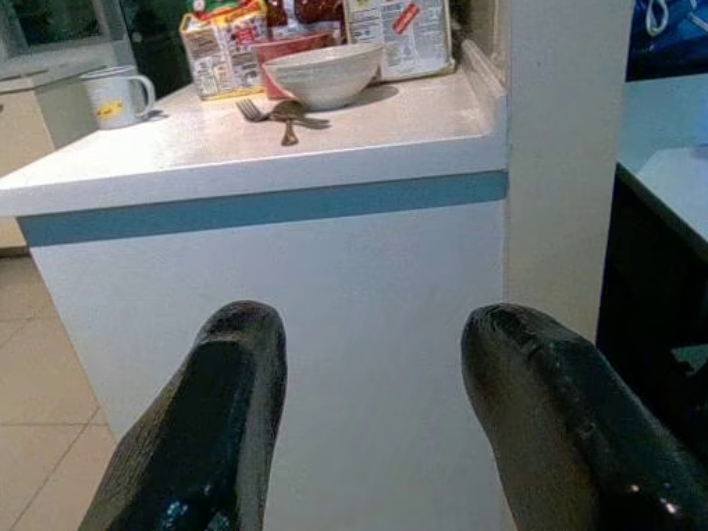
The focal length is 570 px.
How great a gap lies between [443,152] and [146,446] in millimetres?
481

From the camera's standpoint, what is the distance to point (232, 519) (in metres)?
0.060

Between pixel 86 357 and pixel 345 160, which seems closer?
pixel 345 160

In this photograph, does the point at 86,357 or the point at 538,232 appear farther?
the point at 86,357

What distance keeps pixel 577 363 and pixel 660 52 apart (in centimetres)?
114.1

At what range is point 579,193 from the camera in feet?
1.702

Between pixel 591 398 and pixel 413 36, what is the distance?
80.1 cm

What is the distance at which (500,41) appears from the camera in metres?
0.507

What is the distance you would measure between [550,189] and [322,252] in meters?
0.232

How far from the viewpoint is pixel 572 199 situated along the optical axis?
52.1 cm

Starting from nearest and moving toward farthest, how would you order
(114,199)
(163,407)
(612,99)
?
(163,407) < (612,99) < (114,199)

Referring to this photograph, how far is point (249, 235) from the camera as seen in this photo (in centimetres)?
60.0

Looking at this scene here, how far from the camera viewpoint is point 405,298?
2.014 ft

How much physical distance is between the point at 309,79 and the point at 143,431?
0.660 metres

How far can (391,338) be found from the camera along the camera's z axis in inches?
25.27

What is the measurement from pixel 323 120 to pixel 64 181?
283 millimetres

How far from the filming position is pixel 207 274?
0.629 meters

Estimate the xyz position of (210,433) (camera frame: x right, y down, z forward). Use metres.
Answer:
(-0.016, 0.019, 0.062)

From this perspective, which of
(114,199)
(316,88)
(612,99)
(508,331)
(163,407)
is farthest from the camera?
(316,88)

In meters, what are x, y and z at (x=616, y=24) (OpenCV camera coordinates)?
(0.201, -0.185, 0.444)

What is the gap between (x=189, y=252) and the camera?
0.618 meters

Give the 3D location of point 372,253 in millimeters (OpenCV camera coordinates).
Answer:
(18, -12, 592)
